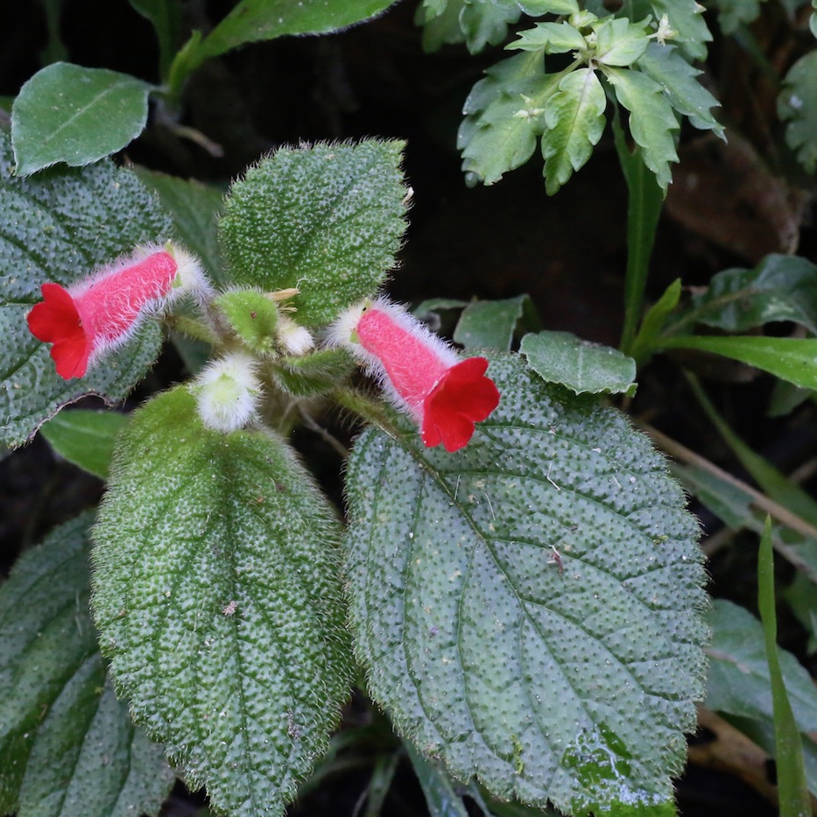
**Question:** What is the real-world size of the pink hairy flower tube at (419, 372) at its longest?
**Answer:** Estimated 0.026 m.

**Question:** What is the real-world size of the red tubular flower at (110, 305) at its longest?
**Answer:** Estimated 0.027 m.

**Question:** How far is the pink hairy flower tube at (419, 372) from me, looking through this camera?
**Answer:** It's about 0.206 m away.

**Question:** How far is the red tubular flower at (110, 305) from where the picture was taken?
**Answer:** Depth: 0.210 m.

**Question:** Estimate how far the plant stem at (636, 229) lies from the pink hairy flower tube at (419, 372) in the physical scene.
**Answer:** Close to 0.070 m.

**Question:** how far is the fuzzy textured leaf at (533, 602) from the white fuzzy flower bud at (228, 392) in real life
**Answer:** It's about 0.058 m.

